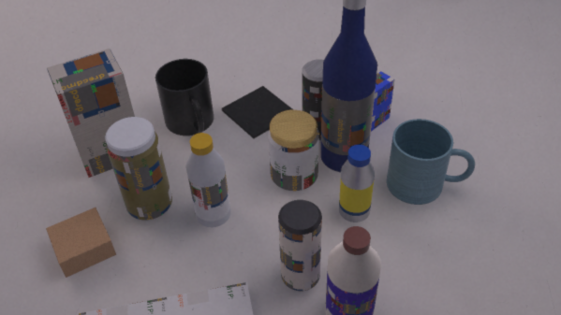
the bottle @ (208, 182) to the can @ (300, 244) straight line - 0.164 m
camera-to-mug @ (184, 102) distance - 0.966 m
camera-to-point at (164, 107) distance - 0.993 m
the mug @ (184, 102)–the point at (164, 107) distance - 0.048 m
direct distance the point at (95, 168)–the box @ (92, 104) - 0.129 m
